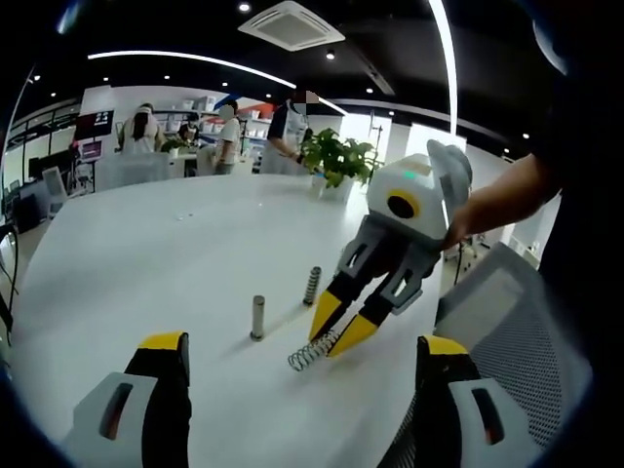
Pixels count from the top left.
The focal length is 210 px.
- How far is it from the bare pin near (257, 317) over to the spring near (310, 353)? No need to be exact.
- 7 cm
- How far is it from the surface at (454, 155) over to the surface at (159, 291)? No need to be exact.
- 37 cm
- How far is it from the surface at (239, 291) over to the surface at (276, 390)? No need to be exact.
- 15 cm
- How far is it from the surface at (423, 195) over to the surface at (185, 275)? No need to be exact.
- 32 cm
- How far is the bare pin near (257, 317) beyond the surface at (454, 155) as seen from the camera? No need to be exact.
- 7 cm
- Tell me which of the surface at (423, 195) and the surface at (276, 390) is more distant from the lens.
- the surface at (276, 390)
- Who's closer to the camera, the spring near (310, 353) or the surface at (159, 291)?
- the spring near (310, 353)
